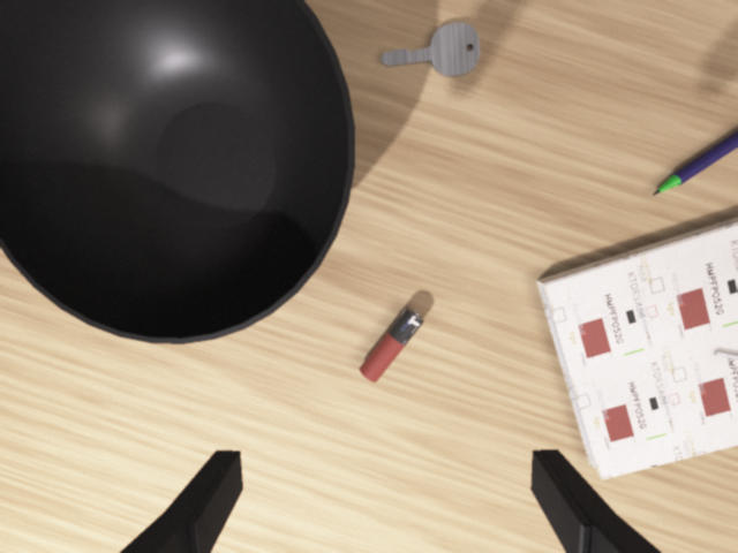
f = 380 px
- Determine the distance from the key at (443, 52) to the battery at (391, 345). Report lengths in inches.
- Close to 6.7 inches.
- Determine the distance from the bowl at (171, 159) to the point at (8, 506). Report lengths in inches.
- Close to 11.3 inches.
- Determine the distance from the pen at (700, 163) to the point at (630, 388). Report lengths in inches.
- Close to 5.3 inches.
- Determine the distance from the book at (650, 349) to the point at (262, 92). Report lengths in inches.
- Close to 10.7 inches.
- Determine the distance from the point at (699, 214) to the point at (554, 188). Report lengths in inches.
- Close to 3.3 inches.
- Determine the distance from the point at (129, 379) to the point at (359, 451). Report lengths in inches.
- Close to 6.5 inches.
